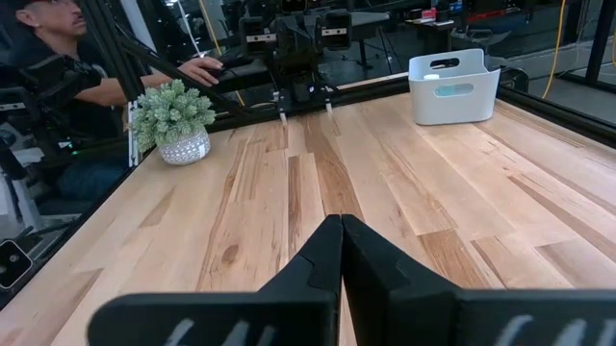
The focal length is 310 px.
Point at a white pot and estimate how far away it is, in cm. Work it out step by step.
Location: (183, 153)
Edge pixels: (163, 159), (209, 141)
Apparent span = √((209 − 163)² + (159 − 141)²) = 49 px
Physical span ≈ 8.7 cm
Depth = focal length × physical span / apparent span = 310 × 8.7 / 49 = 55.0 cm
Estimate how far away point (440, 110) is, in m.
0.520
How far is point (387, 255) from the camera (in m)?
0.073
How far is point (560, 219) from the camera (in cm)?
30.1
